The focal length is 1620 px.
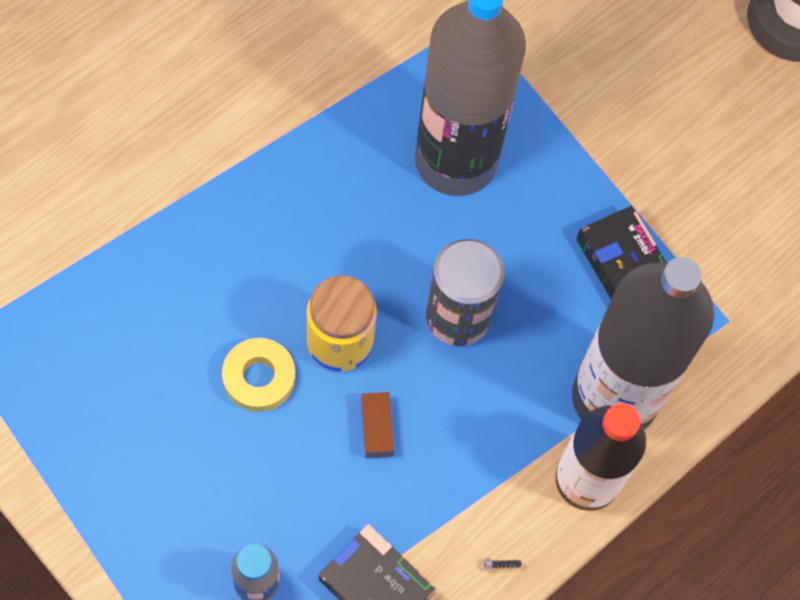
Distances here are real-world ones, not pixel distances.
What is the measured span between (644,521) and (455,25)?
1.016 meters

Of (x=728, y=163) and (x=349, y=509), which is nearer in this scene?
(x=349, y=509)

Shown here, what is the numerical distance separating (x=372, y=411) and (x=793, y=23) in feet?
2.051

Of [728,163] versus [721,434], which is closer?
[721,434]

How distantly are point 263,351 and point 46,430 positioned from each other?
0.222 metres

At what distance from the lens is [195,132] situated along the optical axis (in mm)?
1688

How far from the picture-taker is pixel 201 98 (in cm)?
170.3

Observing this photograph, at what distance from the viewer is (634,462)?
1.436m

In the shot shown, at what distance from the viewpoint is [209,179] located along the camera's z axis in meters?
1.668

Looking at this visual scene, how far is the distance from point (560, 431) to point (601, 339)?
17.5 cm

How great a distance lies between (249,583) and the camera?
1444 millimetres

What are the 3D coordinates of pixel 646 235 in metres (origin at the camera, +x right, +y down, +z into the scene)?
(0.250, -0.065, 1.639)

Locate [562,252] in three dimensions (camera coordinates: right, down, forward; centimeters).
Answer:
(16.6, -4.9, 165.8)

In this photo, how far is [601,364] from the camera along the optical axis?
1.461 m

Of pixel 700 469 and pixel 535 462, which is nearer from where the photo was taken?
pixel 535 462

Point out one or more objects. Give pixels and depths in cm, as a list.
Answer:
- bottle (255,573): 143.0 cm

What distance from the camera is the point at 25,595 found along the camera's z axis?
85.05 inches

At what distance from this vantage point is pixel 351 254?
5.397ft
